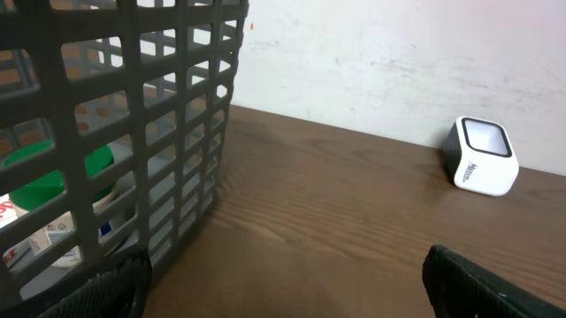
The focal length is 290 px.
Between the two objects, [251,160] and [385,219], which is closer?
[385,219]

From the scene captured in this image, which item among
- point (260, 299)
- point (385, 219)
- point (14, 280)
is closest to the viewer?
point (14, 280)

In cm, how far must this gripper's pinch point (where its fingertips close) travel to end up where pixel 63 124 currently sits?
10.3

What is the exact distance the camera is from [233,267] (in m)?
0.29

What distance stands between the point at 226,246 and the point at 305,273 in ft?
0.29

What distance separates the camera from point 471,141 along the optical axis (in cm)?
46.9

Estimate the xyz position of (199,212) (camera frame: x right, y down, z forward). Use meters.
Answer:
(-0.093, 0.058, 0.312)

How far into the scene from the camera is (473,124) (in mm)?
498

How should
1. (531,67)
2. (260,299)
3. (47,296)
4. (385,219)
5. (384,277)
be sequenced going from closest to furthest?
(47,296) < (260,299) < (384,277) < (385,219) < (531,67)

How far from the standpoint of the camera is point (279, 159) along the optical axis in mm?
471

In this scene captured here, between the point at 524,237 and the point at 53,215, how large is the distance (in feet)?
1.68

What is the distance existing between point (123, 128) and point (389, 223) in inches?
13.10

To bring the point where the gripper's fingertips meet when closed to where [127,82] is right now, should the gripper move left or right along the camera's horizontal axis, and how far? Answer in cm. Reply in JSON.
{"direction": "left", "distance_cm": 7.5}

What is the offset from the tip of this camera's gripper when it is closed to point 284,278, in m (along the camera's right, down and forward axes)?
(0.000, 0.085, 0.190)

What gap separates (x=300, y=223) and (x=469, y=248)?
214 millimetres

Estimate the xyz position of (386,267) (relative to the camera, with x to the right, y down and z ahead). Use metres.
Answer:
(0.111, 0.118, 0.314)

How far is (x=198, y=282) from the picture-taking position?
26.9 centimetres

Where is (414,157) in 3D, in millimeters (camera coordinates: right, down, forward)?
(246, -3, 546)

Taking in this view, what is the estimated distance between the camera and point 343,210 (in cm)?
38.6

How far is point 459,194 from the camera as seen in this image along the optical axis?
45.8 cm

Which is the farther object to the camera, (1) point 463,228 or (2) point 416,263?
(1) point 463,228

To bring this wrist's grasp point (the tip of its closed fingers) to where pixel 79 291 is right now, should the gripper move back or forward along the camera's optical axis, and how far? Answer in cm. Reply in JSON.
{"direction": "back", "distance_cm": 2.9}

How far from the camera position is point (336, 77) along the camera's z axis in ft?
1.88

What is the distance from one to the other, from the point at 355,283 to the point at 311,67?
0.42m

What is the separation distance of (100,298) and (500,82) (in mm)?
650

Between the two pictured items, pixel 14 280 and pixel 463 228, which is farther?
pixel 463 228

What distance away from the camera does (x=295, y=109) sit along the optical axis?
622mm
